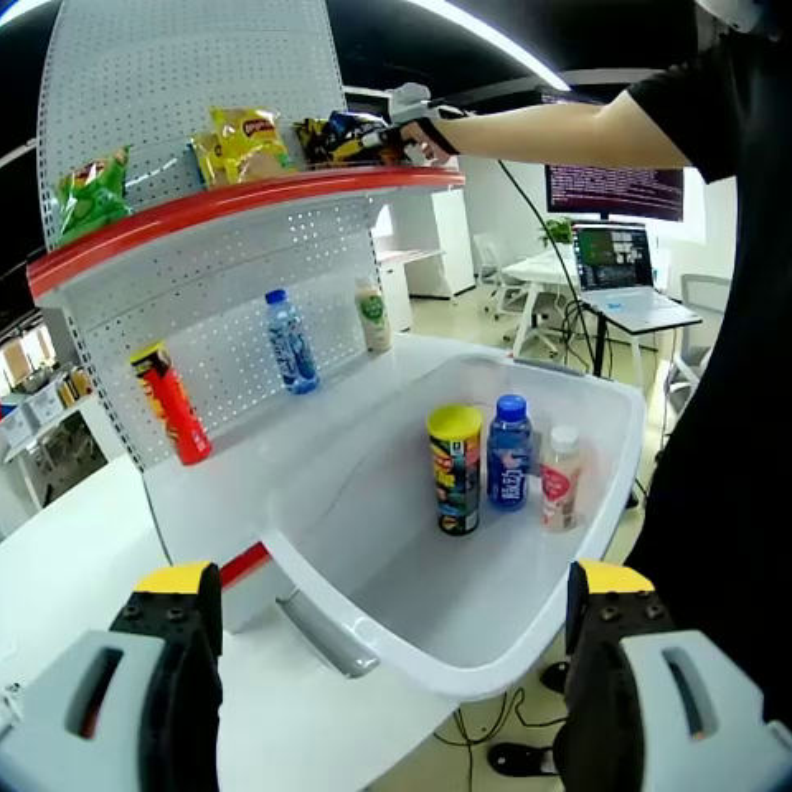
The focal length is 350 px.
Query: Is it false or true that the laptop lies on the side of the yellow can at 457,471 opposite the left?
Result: True
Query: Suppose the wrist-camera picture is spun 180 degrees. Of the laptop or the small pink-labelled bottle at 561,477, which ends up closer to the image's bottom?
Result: The laptop
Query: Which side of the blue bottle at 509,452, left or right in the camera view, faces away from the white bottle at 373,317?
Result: Right
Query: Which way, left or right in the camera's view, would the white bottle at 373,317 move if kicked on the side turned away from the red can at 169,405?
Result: Left
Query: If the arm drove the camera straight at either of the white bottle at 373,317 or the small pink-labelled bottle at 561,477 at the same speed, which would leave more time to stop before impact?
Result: The white bottle
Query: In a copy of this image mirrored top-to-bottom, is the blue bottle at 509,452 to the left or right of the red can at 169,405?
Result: Right
